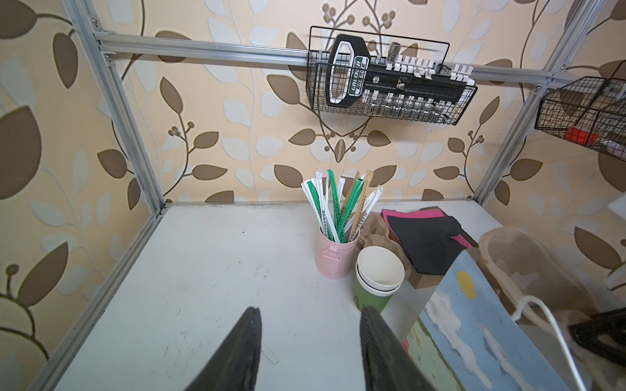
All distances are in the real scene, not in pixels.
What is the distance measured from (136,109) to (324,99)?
0.507m

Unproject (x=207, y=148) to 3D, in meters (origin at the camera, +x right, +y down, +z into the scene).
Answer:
(-0.318, -0.134, 0.658)

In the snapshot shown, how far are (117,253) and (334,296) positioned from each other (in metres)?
0.573

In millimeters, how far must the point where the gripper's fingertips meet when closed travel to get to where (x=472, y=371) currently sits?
258

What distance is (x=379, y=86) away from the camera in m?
0.475

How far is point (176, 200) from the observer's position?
741 mm

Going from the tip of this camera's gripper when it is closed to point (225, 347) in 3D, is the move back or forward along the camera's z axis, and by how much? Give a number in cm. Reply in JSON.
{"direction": "back", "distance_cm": 2.5}

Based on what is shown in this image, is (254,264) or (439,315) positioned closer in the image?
(439,315)

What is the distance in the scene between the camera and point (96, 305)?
483mm

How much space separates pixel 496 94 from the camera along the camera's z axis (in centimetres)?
67.4

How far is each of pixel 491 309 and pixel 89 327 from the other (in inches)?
26.09

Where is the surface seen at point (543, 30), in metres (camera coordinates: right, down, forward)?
(0.631, -0.424, 0.597)

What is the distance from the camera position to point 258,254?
1.881ft

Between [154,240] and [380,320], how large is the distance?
682mm

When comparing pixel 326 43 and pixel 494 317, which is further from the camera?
pixel 326 43

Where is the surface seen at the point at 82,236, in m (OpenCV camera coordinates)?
(-0.500, 0.082, 0.473)

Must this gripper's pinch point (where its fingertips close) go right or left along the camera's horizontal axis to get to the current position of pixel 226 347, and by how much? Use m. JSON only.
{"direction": "left", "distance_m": 0.027}

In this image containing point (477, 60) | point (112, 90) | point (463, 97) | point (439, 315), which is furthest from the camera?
point (477, 60)

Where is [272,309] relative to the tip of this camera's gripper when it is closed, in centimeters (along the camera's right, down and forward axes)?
(-8.4, 17.5, 37.0)

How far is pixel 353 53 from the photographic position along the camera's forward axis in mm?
436

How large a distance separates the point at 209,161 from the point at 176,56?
0.264 metres

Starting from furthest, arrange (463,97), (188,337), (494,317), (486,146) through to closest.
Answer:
1. (486,146)
2. (463,97)
3. (188,337)
4. (494,317)

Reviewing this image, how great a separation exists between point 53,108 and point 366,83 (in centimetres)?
61.7

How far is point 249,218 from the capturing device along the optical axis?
680 mm

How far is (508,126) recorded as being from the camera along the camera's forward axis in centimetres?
73.9

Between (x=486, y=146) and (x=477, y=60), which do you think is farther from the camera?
(x=486, y=146)

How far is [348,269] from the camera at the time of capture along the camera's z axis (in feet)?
1.742
